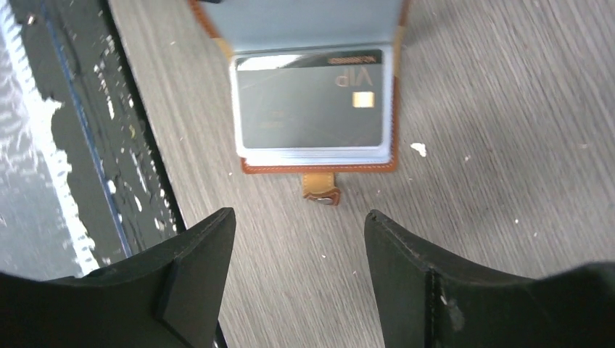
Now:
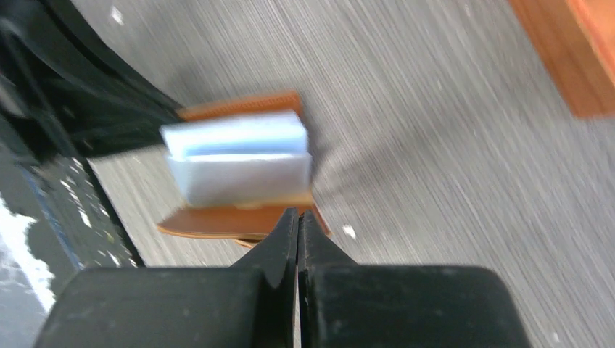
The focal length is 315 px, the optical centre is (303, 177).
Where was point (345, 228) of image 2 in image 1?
[415, 144]
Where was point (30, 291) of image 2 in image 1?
[49, 184]
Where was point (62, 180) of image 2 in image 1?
[94, 64]
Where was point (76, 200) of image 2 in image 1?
[105, 89]
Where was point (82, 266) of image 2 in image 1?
[101, 163]
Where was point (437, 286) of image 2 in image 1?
on the gripper
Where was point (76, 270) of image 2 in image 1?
[95, 168]
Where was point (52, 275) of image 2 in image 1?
[71, 169]
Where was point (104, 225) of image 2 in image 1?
[129, 118]
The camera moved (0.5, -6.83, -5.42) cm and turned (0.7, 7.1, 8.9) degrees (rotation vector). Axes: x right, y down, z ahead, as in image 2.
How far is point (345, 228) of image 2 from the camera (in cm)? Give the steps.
Same point in image 1: (415, 144)
Lens distortion: small
With the camera's turn undone = (415, 144) rotated by (-0.7, -7.1, -8.9) degrees = (367, 136)
Shift in y = 136 - 228 = -92 px
Pixels from centre = 136 - 177 = -41 px
Depth = (focal length × move down - pixels from centre × move ahead) / shift = (315 × (-6.83) - (-41) × (-5.42)) / (-92) = (-2151.45 - 222.22) / (-92) = -2373.67 / (-92) = 25.8 cm
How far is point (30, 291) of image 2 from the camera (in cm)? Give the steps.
Same point in image 1: (49, 184)
Lens distortion: small
With the camera's turn undone = (49, 184) rotated by (-0.7, -7.1, -8.9) degrees = (-18, 236)
Shift in y = 236 - 291 = -55 px
Pixels from centre = 236 - 177 = 59 px
Depth = (focal length × move down - pixels from centre × move ahead) / shift = (315 × (-6.83) - 59 × (-5.42)) / (-55) = (-2151.45 - (-319.78)) / (-55) = -1831.67 / (-55) = 33.3 cm
